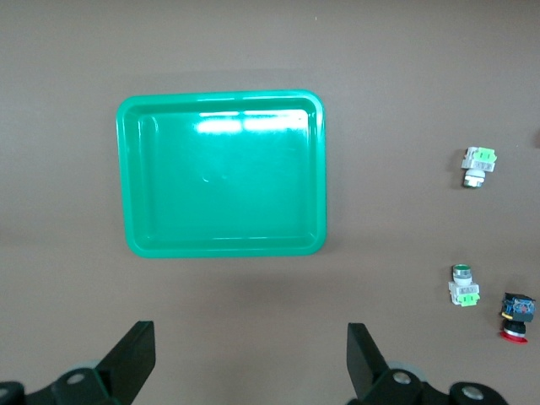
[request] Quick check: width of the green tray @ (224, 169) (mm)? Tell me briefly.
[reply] Measured across, the green tray @ (224, 169) comes to 334 mm.
